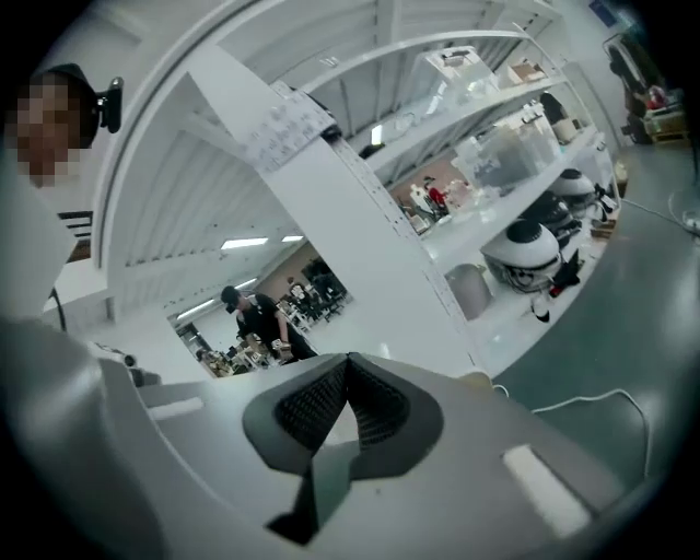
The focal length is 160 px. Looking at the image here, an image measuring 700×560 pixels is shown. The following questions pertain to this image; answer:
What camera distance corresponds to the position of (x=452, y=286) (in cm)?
77.3

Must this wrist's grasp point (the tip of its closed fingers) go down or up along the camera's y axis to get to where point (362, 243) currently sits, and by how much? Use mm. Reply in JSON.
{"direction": "up", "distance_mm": 150}

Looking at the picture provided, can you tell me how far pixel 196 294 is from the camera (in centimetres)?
320.9

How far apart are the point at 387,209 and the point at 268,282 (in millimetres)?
4861

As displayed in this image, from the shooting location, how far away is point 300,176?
0.430 meters

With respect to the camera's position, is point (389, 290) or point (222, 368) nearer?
point (389, 290)

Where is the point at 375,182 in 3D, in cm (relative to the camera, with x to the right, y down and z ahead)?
(8.1, -30.3, 47.8)

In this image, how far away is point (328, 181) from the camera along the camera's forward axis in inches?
16.89

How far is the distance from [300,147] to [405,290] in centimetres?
53.5

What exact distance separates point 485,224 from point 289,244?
15.114 ft

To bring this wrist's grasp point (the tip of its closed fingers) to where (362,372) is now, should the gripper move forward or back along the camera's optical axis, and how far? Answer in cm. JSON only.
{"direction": "back", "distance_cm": 2.1}

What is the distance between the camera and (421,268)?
463 millimetres

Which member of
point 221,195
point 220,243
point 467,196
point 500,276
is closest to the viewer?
point 500,276

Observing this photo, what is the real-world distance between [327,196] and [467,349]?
701mm

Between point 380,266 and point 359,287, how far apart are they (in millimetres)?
86

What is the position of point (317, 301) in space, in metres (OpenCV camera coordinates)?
(-0.927, 0.670, 4.635)

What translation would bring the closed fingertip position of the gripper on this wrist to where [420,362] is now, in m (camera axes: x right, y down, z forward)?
(0.256, 0.247, 0.417)

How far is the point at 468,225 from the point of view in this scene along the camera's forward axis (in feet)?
1.939

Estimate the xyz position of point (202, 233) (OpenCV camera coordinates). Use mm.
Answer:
(-2376, -716, 2101)

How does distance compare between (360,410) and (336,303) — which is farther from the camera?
(336,303)

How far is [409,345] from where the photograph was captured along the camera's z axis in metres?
0.512

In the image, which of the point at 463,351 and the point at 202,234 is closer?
the point at 463,351

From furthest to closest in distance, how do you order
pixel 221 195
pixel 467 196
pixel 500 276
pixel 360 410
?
pixel 221 195 → pixel 467 196 → pixel 500 276 → pixel 360 410

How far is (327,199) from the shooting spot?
1.444 feet

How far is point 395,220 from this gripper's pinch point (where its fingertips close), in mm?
439

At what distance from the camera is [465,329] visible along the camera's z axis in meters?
0.553

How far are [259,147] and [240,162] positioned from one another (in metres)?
1.900
